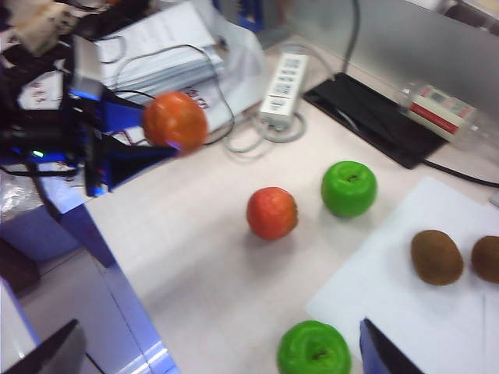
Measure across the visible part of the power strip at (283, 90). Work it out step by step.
Real span ≈ 6.1 cm
Endpoints: (269, 86), (300, 95)
Apparent span = √((300 - 269)² + (95 - 86)²) = 32 px
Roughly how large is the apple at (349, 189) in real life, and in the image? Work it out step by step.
Real span ≈ 8.0 cm
Endpoints: (349, 160), (349, 216)
Apparent span = 216 - 160 = 56 px
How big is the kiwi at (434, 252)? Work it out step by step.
Real span ≈ 6.7 cm
Endpoints: (427, 231), (445, 284)
Apparent span = √((445 - 427)² + (284 - 231)²) = 56 px
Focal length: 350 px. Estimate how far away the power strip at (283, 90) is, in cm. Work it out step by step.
Depth = focal length × real span / apparent span = 350 × 6.1 / 32 = 66.7 cm
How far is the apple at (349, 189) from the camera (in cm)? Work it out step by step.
Depth = focal length × real span / apparent span = 350 × 8.0 / 56 = 50.0 cm
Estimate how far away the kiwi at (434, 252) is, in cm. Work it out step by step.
Depth = focal length × real span / apparent span = 350 × 6.7 / 56 = 41.9 cm
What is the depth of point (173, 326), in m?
0.469
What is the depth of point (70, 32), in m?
0.852
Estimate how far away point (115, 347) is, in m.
1.226
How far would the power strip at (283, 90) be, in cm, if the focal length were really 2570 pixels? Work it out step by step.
Depth = focal length × real span / apparent span = 2570 × 6.1 / 32 = 489.9 cm
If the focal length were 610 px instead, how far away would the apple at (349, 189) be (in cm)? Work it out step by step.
Depth = focal length × real span / apparent span = 610 × 8.0 / 56 = 87.1 cm
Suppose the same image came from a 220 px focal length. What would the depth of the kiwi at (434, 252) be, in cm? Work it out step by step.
Depth = focal length × real span / apparent span = 220 × 6.7 / 56 = 26.3 cm
